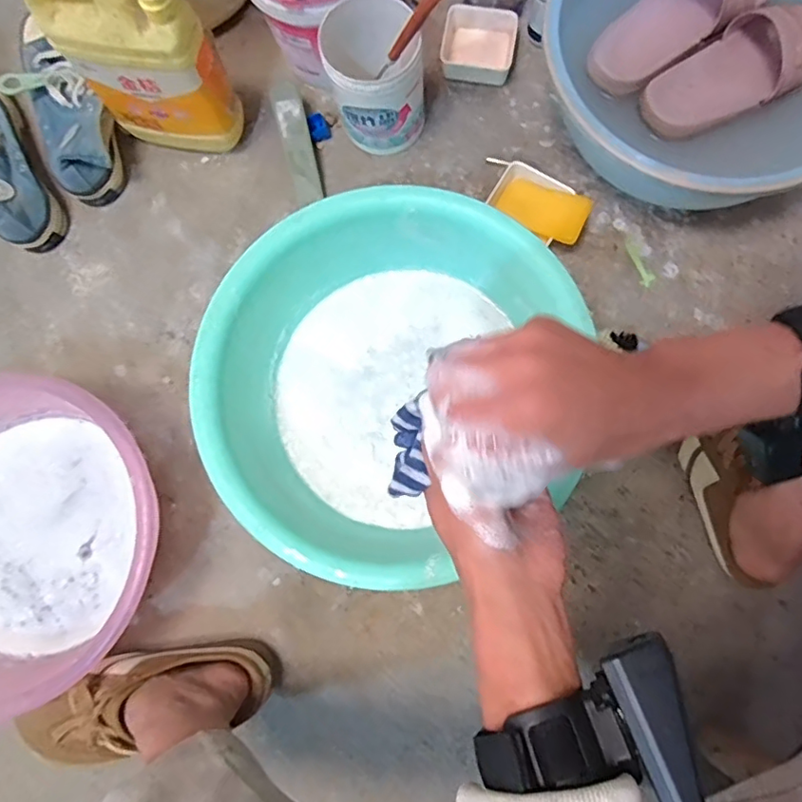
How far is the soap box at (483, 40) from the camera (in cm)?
72.3
